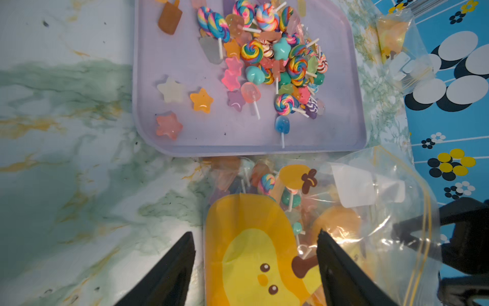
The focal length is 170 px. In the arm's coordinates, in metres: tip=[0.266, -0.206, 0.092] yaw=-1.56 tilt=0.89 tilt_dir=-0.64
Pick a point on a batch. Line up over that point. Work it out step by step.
Batch: pixel (264, 182)
Going straight down, the gripper lands at: (210, 220)
Gap right in the image ≈ 0.046 m
Gap up in the image ≈ 0.029 m
Image right, in the arm's axes = (cos(yaw), sin(yaw)) = (cos(-1.56), sin(-1.56)) = (0.011, -1.000)
Image up, in the arm's axes = (-sin(yaw), cos(yaw)) = (1.000, 0.011)
Move = gap right × image right + gap up × image up = 0.046 × (0.011, -1.000) + 0.029 × (1.000, 0.011) = (0.030, -0.046) m
New position = tip + move = (0.266, -0.206) + (0.030, -0.046) = (0.296, -0.252) m
Length of the move = √(0.030² + (-0.046)²) = 0.055 m
Lined up before the move (within 0.02 m)? 0.055 ≥ 0.02, so no
